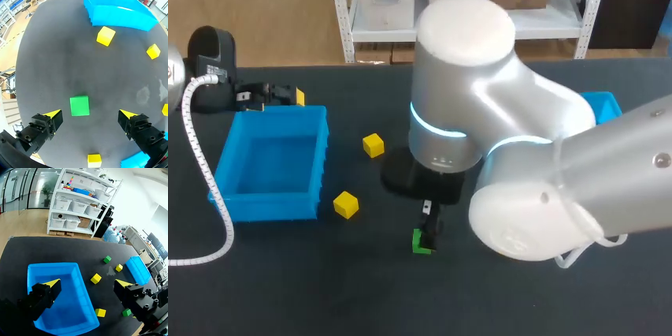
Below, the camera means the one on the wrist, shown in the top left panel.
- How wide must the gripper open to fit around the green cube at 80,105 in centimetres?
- about 2.9 centimeters
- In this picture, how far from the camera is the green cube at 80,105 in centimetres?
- about 11.5 centimeters
